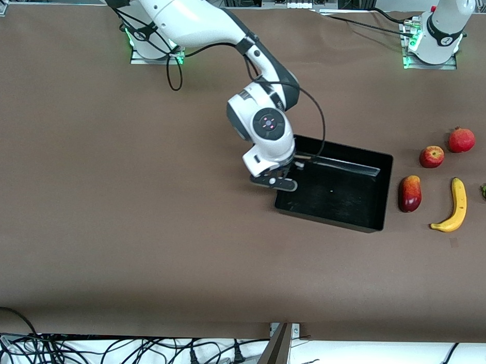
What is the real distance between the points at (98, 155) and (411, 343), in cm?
115.1
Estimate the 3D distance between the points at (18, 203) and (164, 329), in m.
0.634
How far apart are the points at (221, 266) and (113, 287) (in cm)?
32.2
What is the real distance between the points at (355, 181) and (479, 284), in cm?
47.5
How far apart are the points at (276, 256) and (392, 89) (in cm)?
72.1
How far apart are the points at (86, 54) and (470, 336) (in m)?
1.609
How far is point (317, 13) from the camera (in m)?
1.296
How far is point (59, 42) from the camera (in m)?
1.289
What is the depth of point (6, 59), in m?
1.262
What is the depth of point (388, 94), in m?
1.213
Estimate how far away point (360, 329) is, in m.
0.965
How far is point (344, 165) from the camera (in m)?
1.118
